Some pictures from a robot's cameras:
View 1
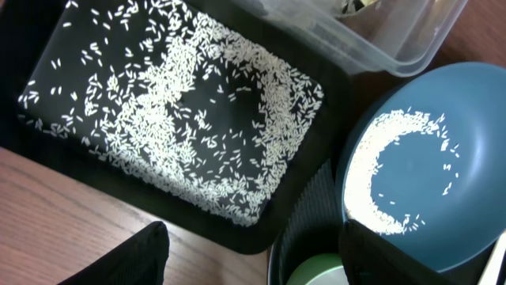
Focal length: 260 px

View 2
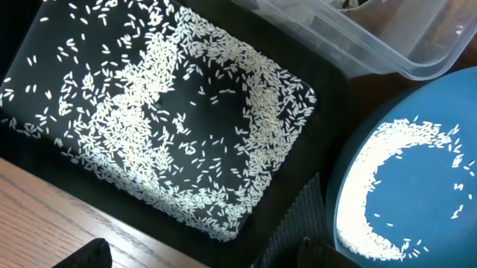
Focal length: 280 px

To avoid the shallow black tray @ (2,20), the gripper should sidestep right.
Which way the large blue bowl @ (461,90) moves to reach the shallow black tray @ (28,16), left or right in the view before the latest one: left.
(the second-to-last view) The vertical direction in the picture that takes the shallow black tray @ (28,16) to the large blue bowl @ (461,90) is down.
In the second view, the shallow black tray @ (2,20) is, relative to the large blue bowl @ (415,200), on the left.
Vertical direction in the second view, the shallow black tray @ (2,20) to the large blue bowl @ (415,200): down.
